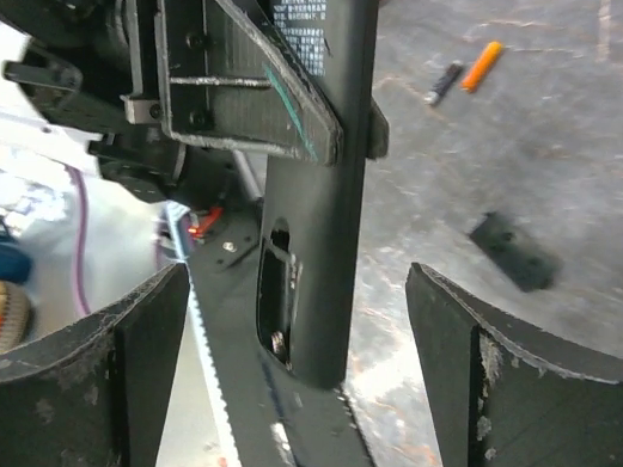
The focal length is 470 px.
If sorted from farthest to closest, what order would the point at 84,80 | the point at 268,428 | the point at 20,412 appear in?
the point at 268,428 > the point at 84,80 > the point at 20,412

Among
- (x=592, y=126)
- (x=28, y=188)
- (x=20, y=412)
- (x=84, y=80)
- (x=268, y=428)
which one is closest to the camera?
(x=20, y=412)

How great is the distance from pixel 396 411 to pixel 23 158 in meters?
0.871

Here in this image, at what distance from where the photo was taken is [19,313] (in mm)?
634

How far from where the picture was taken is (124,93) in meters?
0.297

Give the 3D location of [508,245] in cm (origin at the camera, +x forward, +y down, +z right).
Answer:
(32.4, 0.8, 13.6)

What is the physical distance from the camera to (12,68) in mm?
263

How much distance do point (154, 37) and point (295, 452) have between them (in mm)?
319

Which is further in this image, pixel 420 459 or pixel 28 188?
pixel 28 188

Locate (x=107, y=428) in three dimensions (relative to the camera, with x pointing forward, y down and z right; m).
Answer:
(0.088, 0.037, -0.038)

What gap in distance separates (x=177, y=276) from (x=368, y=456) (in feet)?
0.866

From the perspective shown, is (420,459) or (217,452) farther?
(217,452)

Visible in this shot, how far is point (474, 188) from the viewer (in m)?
0.353

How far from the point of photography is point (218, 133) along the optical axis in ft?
0.596

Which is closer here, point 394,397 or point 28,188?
point 394,397

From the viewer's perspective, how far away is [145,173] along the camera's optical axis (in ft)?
1.326

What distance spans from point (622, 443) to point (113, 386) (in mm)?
83

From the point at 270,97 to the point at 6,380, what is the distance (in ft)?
0.385

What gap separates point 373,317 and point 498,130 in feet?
0.565

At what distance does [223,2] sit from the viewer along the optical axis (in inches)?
5.93

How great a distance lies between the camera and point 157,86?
7.36 inches

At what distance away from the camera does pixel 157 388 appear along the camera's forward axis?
0.387ft

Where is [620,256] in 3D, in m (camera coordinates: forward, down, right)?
(0.287, 0.014, 0.189)
